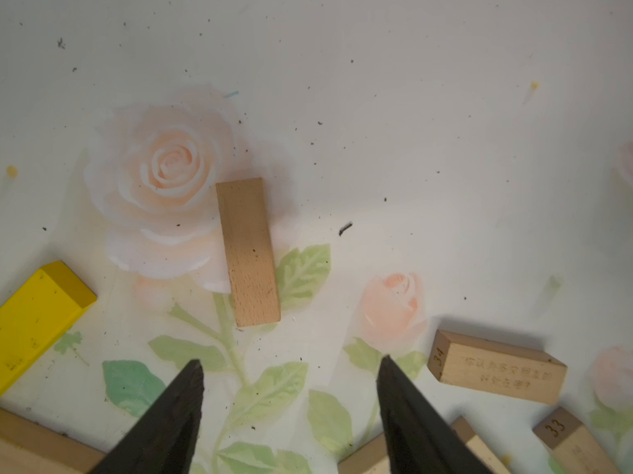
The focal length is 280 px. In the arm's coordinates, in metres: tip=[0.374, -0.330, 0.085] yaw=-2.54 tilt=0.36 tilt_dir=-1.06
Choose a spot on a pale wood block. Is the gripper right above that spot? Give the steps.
Pale wood block: pixel (469, 362)
Spot straight below the gripper: (289, 295)
Offset right in the picture ≈ 0.105 m
Offset up in the picture ≈ -0.034 m
Picture right, in the arm's axes = (cos(yaw), sin(yaw)) = (cos(-2.54), sin(-2.54)) = (-0.824, -0.566)
Picture up, in the arm's axes = (-sin(yaw), cos(yaw)) = (0.566, -0.824)
Move = offset right * picture right + offset up * picture up = 0.105 * (-0.824, -0.566) + (-0.034) * (0.566, -0.824) = (-0.106, -0.031) m
Goal = tip + move = (0.374, -0.330) + (-0.106, -0.031) = (0.268, -0.361) m
Distance to move = sqrt((-0.106)^2 + (-0.031)^2) = 0.110 m
Lined up (within 0.02 m)? 0.110 >= 0.02, so no
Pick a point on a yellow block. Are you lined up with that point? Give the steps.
Yellow block: pixel (41, 311)
Spot straight below the gripper: (289, 295)
Offset right in the picture ≈ -0.132 m
Offset up in the picture ≈ 0.001 m
Picture right, in the arm's axes = (cos(yaw), sin(yaw)) = (cos(-2.54), sin(-2.54)) = (-0.824, -0.566)
Picture up, in the arm's axes = (-sin(yaw), cos(yaw)) = (0.566, -0.824)
Move = offset right * picture right + offset up * picture up = -0.132 * (-0.824, -0.566) + 0.001 * (0.566, -0.824) = (0.109, 0.074) m
Goal = tip + move = (0.374, -0.330) + (0.109, 0.074) = (0.483, -0.256) m
Distance to move = sqrt(0.109^2 + 0.074^2) = 0.132 m
Lined up (within 0.02 m)? 0.132 >= 0.02, so no
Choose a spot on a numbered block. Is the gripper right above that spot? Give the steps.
Numbered block: pixel (565, 435)
Spot straight below the gripper: (289, 295)
Offset right in the picture ≈ 0.170 m
Offset up in the picture ≈ -0.084 m
Picture right, in the arm's axes = (cos(yaw), sin(yaw)) = (cos(-2.54), sin(-2.54)) = (-0.824, -0.566)
Picture up, in the arm's axes = (-sin(yaw), cos(yaw)) = (0.566, -0.824)
Move = offset right * picture right + offset up * picture up = 0.170 * (-0.824, -0.566) + (-0.084) * (0.566, -0.824) = (-0.188, -0.027) m
Goal = tip + move = (0.374, -0.330) + (-0.188, -0.027) = (0.186, -0.357) m
Distance to move = sqrt((-0.188)^2 + (-0.027)^2) = 0.190 m
Lined up (within 0.02 m)? 0.190 >= 0.02, so no
